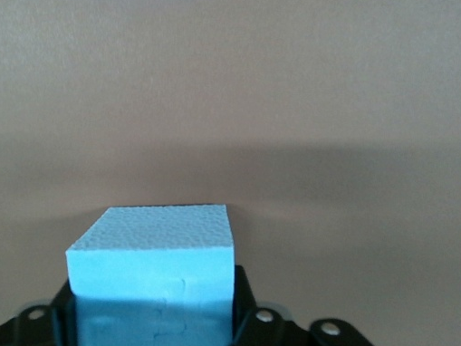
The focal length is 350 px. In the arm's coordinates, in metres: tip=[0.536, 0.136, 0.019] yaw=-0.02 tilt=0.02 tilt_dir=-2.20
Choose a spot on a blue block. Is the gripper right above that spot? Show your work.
Blue block: at (149, 270)
Going straight down, the gripper lands at: (163, 282)
Gap right in the image: about -0.001 m
Gap up in the image: about 0.023 m
Image right, in the arm's axes = (cos(yaw), sin(yaw)) = (cos(-0.02), sin(-0.02)) = (1.000, -0.020)
Image up, in the arm's axes = (-sin(yaw), cos(yaw)) = (0.020, 1.000)
Move = gap right * image right + gap up * image up = -0.001 * (1.000, -0.020) + 0.023 * (0.020, 1.000) = (-0.001, 0.023) m
New position = tip + move = (0.536, 0.136) + (-0.001, 0.023) = (0.535, 0.159) m
Length of the move = sqrt((-0.001)^2 + 0.023^2) = 0.023 m
Lined up (within 0.02 m)? 0.023 >= 0.02, so no
